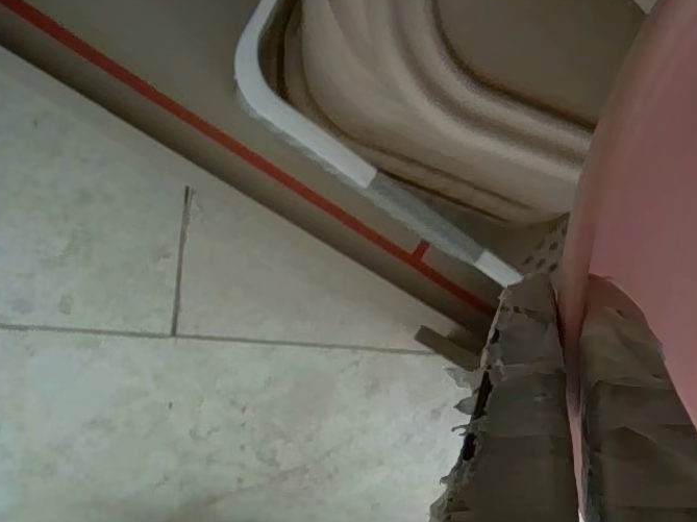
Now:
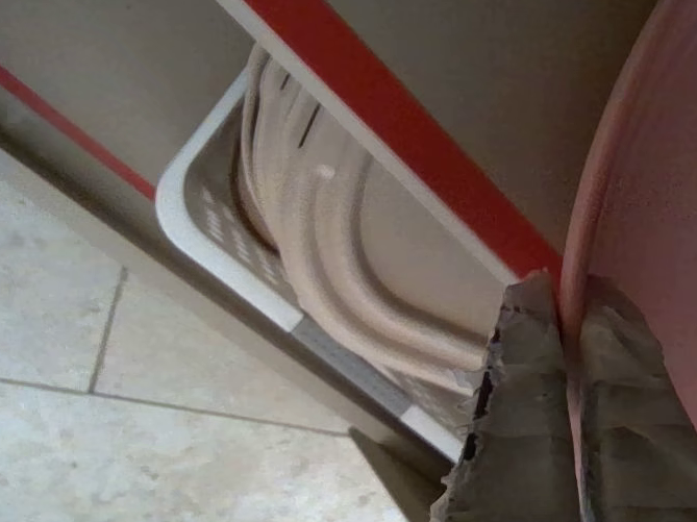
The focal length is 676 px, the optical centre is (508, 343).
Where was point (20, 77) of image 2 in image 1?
[71, 27]
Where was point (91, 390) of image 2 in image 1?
[173, 332]
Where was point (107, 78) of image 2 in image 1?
[149, 17]
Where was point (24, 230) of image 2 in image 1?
[91, 187]
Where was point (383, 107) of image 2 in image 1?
out of view
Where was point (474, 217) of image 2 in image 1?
out of view
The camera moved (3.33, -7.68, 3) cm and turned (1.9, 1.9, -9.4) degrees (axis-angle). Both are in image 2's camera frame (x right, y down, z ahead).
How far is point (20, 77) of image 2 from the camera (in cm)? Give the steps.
Match in image 1: (71, 27)
Lens distortion: too large to triangulate
Depth: about 40.6 cm
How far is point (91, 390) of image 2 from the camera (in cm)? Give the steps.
Match in image 1: (173, 332)
Lens distortion: small
With the camera's turn undone = (173, 332) rotated by (-1.9, -1.9, 9.4) degrees = (150, 297)
Parallax in y = 297 - 390 = -93 px
Pixels from centre = 297 - 343 = -46 px
Depth = (focal length * move down - pixels from centre * move ahead) / parallax = (676 * (-7.68) - (-46) * 3) / (-93) = (-5191.68 - (-138)) / (-93) = -5053.68 / (-93) = 54.3 cm
